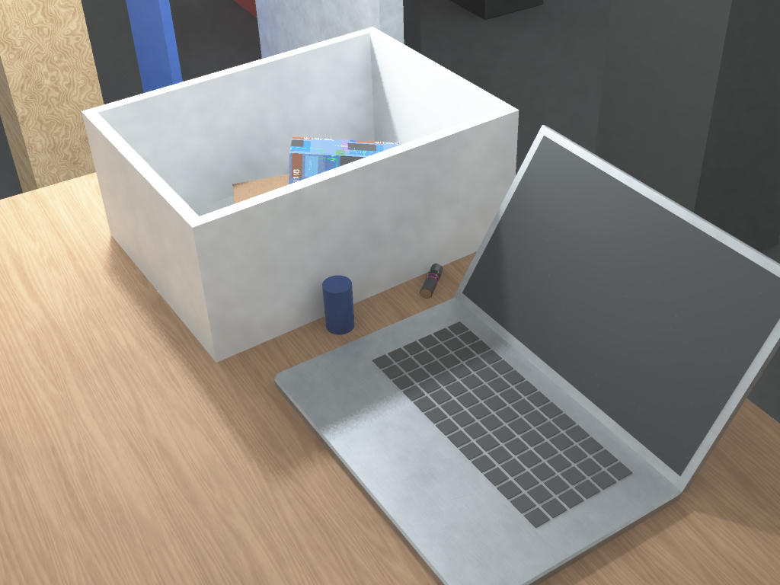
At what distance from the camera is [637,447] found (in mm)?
922

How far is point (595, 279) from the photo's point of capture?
3.217 ft

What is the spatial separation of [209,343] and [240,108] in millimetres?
350

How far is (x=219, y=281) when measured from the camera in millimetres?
1007

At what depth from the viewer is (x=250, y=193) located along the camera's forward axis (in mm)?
1229

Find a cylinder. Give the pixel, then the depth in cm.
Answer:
(338, 305), 106.5 cm

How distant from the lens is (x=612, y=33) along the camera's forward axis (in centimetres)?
254.5

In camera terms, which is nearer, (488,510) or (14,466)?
(488,510)

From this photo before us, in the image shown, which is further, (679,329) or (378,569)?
(679,329)

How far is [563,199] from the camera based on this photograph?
1023mm

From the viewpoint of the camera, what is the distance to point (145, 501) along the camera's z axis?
0.909 m

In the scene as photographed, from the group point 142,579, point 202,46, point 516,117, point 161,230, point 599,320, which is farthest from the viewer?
point 202,46

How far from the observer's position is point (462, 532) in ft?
2.806

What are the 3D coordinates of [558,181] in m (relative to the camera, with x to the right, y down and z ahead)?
(0.173, -0.113, 1.030)

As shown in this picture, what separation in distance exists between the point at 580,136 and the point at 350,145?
225.7 cm

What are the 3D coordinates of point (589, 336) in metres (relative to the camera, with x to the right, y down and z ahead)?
(0.193, 0.043, 0.977)

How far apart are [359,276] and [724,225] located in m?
1.737

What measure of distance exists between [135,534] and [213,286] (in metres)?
0.256

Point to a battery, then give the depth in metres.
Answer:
(431, 281), 1.138 metres
